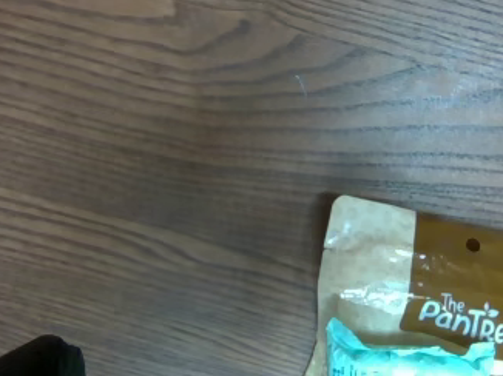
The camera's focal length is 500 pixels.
If the gripper shifted slightly left, as seen from its camera, would its distance to the packet near (x=432, y=281) become smaller or larger? Larger
Is it false that the packet near (x=432, y=281) sits right of the photo's centre? No
